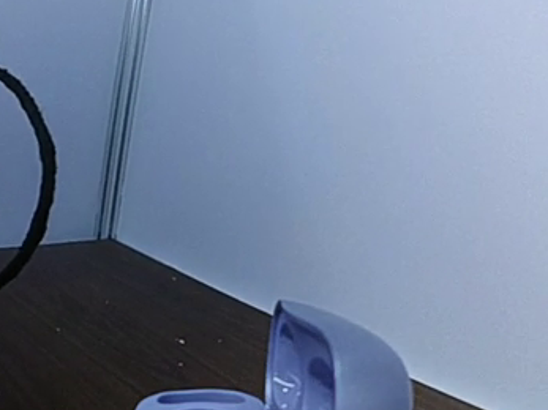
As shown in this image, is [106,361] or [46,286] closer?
[106,361]

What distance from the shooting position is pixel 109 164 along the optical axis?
0.964 metres

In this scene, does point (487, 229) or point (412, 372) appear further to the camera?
point (412, 372)

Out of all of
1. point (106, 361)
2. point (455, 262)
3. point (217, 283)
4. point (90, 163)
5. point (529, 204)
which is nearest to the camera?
point (106, 361)

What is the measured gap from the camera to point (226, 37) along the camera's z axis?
81.7 centimetres

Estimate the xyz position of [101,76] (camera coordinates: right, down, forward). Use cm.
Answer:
(-30.3, -23.1, 90.3)

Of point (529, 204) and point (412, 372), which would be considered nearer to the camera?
point (529, 204)

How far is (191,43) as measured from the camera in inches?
33.93

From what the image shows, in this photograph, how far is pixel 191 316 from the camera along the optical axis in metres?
0.678

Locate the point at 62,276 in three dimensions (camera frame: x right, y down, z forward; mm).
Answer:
(-294, 102, 703)

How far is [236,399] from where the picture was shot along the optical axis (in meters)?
0.103

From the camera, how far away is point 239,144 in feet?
2.656

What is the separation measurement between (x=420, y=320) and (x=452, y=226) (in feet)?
0.405

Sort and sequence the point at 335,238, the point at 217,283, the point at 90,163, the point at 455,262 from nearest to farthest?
the point at 455,262 < the point at 335,238 < the point at 217,283 < the point at 90,163

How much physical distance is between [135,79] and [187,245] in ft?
1.060

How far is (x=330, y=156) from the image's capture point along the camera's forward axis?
72.1 cm

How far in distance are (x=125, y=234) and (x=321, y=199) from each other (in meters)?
0.427

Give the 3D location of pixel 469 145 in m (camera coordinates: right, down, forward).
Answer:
(0.235, -0.069, 0.610)

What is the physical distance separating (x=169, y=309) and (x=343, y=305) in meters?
0.231

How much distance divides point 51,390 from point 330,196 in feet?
1.431

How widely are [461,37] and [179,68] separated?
18.85 inches

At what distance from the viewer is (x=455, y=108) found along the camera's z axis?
620 millimetres

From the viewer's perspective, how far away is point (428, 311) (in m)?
0.641
